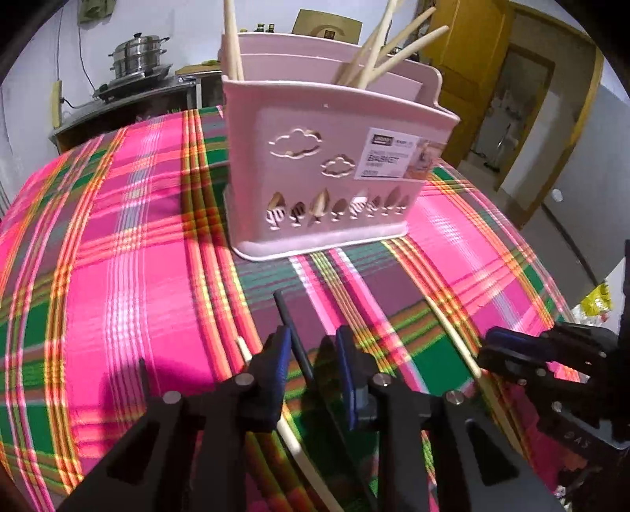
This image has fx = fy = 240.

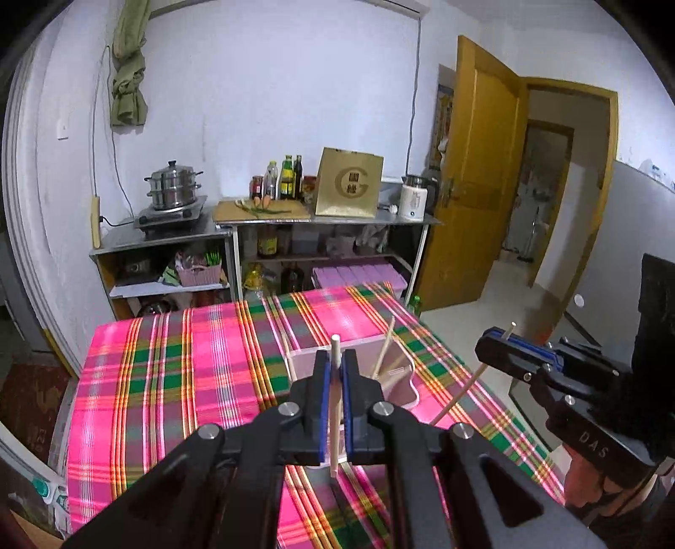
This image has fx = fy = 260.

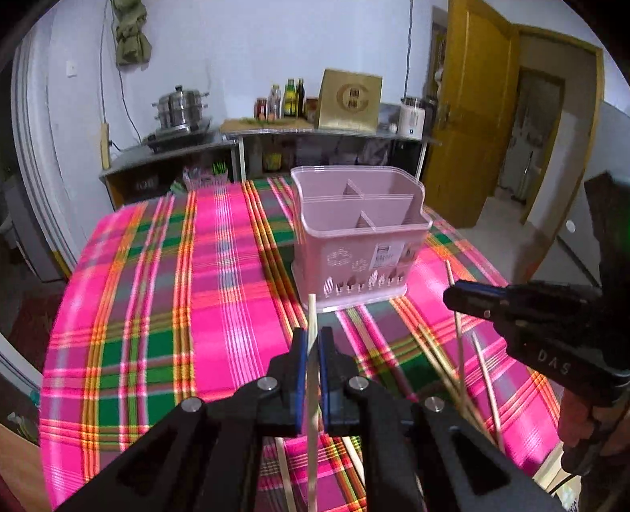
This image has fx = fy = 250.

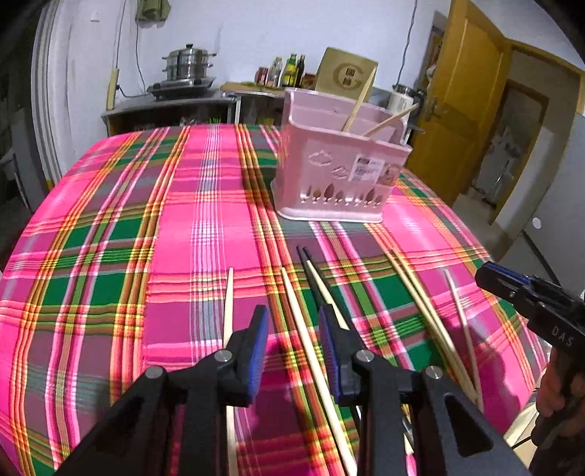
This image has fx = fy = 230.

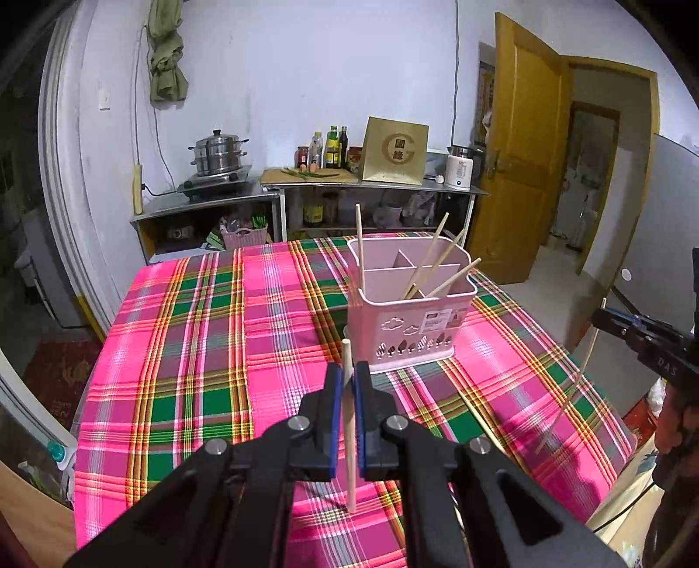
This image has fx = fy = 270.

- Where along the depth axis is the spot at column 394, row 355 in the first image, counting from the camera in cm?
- roughly 13.1 centimeters
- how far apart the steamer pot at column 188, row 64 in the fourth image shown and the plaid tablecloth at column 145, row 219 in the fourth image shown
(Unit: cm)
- roughly 116.6 centimeters
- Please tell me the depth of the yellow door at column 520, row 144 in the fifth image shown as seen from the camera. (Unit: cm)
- roughly 119.0 centimeters
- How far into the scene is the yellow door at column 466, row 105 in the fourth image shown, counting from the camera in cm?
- roughly 112.8 centimeters
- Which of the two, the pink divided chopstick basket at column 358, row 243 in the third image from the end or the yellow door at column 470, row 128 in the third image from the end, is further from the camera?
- the yellow door
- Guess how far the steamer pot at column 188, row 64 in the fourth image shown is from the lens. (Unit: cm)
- roughly 87.3 centimeters
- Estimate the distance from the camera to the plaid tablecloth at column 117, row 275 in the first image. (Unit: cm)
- roughly 12.9 centimeters
